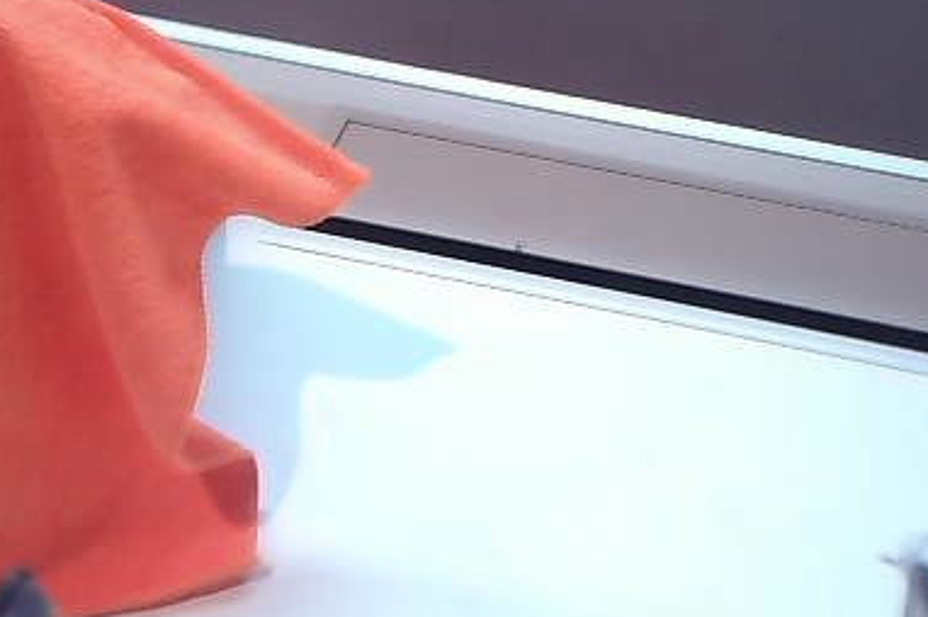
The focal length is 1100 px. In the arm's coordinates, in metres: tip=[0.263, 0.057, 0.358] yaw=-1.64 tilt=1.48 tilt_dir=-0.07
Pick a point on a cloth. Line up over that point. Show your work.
Cloth: at (20, 163)
Spot straight below the gripper: below the image
Error right in the image ≈ -0.163 m
Error up in the image ≈ 0.222 m
Image right, in the arm's axes = (cos(yaw), sin(yaw)) = (cos(-1.64), sin(-1.64)) = (-0.069, -0.998)
Image up, in the arm's axes = (-sin(yaw), cos(yaw)) = (0.998, -0.069)
Move = error right · image right + error up · image up = -0.163 · (-0.069, -0.998) + 0.222 · (0.998, -0.069) = (0.233, 0.147) m
Goal = tip + move = (0.263, 0.057) + (0.233, 0.147) = (0.496, 0.204) m
Length of the move = √(0.233² + 0.147²) = 0.275 m
Lined up to begin with (within 0.02 m)? 0.275 ≥ 0.02, so no
